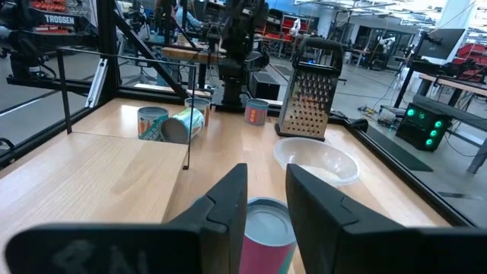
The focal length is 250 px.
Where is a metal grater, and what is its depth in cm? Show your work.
Position in the image: (313, 80)
Endpoints: (288, 83), (333, 95)
Span in pixels = √((333 − 288)² + (95 − 83)²) = 47 px
Actual span ≈ 11.8 cm
Depth = focal length × actual span / span in pixels = 250 × 11.8 / 47 = 62.8 cm
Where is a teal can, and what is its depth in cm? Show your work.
Position in the image: (175, 126)
Endpoints: (162, 139), (204, 116)
Span in pixels = √((204 − 162)² + (139 − 116)²) = 48 px
Actual span ≈ 10.2 cm
Depth = focal length × actual span / span in pixels = 250 × 10.2 / 48 = 53.1 cm
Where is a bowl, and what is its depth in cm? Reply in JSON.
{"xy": [323, 160], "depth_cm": 50.7}
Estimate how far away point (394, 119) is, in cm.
350.1
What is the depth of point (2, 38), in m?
0.649
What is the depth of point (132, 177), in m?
0.319
